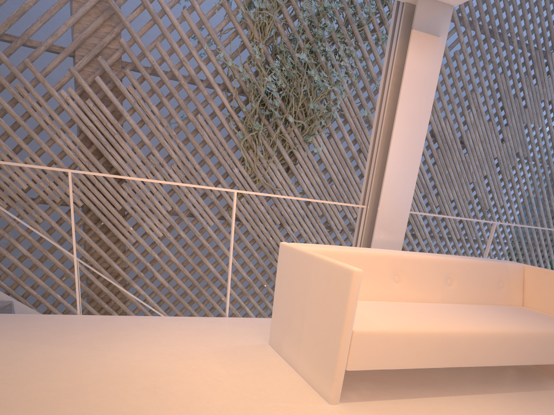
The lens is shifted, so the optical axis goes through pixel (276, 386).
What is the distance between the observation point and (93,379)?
1139mm

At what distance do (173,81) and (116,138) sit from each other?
5.65 feet

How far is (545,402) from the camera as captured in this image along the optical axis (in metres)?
1.35

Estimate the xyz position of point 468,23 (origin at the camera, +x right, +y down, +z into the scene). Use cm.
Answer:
(142, -270, 331)

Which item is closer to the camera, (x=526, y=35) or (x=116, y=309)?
(x=116, y=309)

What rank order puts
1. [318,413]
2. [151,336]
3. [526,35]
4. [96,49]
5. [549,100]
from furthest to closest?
1. [549,100]
2. [526,35]
3. [96,49]
4. [151,336]
5. [318,413]

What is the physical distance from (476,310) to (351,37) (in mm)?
2668

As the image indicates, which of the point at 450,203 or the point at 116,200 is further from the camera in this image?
the point at 450,203

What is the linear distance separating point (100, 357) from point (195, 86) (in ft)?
12.1

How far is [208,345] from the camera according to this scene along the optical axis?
4.89ft

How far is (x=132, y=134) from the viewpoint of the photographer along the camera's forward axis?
8.86 ft

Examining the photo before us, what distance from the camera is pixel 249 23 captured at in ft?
8.81

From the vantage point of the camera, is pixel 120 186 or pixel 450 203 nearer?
pixel 120 186

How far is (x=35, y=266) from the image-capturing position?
2742 millimetres

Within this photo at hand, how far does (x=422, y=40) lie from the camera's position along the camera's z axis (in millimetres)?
1580

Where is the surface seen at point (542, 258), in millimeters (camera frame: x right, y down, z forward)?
(2905, -1403, 4863)

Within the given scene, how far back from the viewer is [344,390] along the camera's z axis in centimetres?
126

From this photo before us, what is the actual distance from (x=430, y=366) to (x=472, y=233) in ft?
11.6

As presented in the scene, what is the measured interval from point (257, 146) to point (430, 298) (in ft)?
6.74

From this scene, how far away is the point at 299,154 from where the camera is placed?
3.14 m

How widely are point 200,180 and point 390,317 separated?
2.21 meters

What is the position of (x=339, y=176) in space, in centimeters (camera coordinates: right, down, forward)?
(47, -158, 334)

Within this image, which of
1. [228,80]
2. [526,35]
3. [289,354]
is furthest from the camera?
[526,35]
